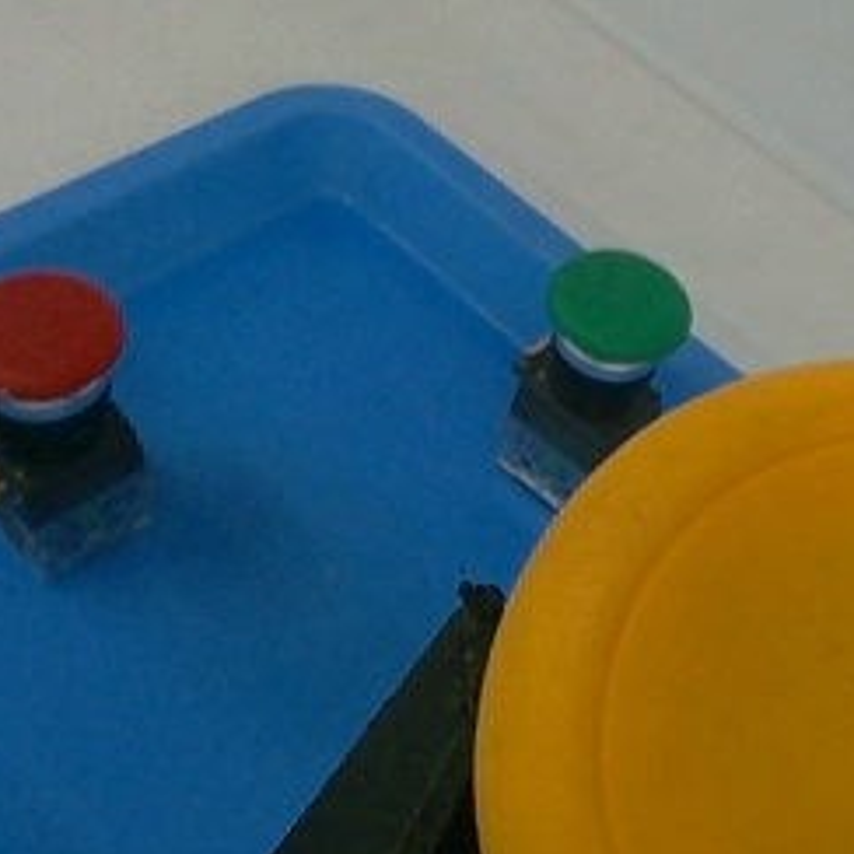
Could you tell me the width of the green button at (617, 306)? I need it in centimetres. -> about 3.6 centimetres
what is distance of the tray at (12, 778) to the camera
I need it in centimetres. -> about 31.7 centimetres
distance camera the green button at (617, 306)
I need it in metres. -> about 0.356 metres
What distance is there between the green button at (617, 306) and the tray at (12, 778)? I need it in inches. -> about 7.1 inches
